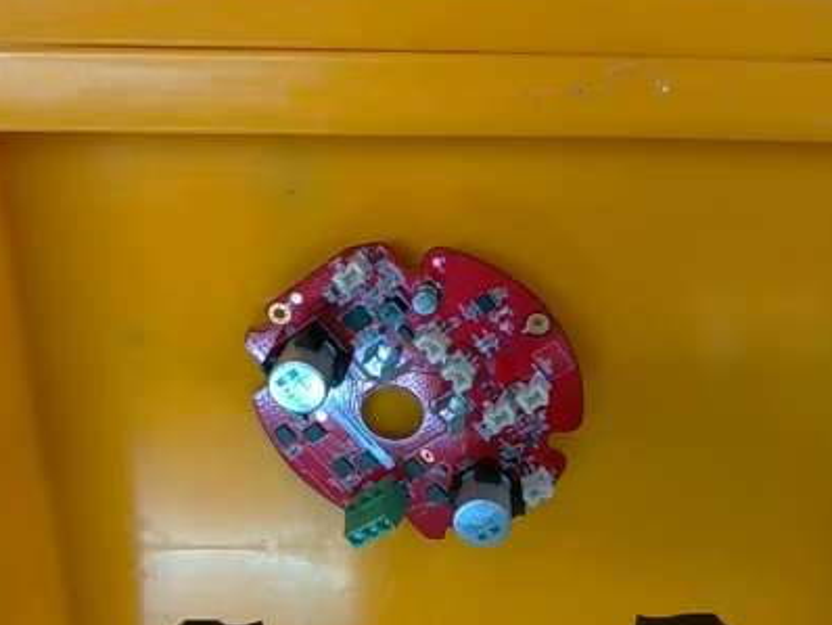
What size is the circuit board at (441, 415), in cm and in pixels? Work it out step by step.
True size ≈ 9.0 cm
Endpoints: (318, 268), (522, 513)
Size in the image = √((522 − 318)² + (513 − 268)²) = 319 px
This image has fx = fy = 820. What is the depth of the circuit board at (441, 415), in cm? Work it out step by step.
Depth = focal length × true size / size in the image = 820 × 9.0 / 319 = 23.1 cm
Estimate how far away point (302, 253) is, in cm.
22.4
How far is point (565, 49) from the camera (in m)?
0.148
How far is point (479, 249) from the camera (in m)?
0.225
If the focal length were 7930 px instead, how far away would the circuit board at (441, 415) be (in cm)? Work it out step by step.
Depth = focal length × true size / size in the image = 7930 × 9.0 / 319 = 223.7 cm
